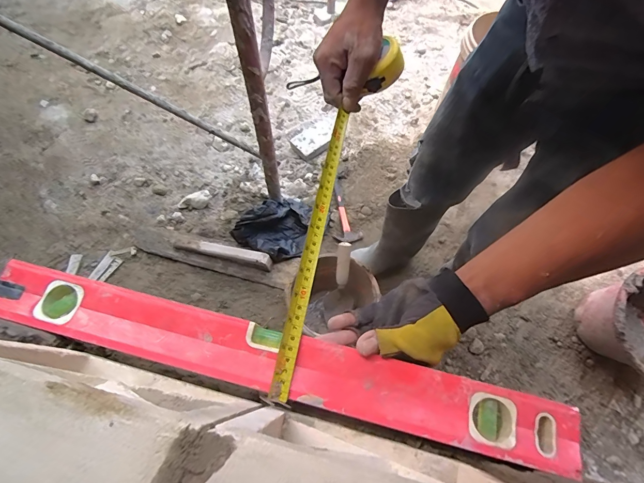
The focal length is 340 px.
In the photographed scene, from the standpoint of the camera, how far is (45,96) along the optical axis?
4.681 ft

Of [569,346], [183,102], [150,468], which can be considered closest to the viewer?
[150,468]

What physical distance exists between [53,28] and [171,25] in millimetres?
560

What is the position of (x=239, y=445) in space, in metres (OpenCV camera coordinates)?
(-0.036, 0.090, 0.154)

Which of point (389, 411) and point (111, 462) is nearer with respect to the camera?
point (111, 462)

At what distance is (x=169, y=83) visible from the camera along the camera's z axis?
1.489m

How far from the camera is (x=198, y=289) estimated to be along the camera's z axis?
1.094 m

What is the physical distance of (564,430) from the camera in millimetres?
304

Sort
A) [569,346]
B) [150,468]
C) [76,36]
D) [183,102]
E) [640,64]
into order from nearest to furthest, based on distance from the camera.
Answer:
[150,468] < [640,64] < [569,346] < [183,102] < [76,36]

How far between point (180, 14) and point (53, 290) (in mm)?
1880

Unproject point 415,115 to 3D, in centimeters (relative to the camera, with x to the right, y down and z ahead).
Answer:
(39.8, -53.8, 144.6)

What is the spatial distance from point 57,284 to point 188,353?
16.3 centimetres

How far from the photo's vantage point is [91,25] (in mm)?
1668

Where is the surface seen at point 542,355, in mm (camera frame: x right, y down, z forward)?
(651, 336, 1011)

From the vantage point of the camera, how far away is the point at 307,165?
1290 millimetres

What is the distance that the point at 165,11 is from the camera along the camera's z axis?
5.668 feet

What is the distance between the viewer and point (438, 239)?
119.3cm

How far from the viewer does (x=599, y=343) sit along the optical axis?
1022 mm

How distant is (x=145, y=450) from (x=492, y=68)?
563mm

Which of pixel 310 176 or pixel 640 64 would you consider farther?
pixel 310 176

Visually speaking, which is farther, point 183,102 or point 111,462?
point 183,102

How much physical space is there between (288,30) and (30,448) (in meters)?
1.895

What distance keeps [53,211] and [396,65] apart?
131.1 centimetres
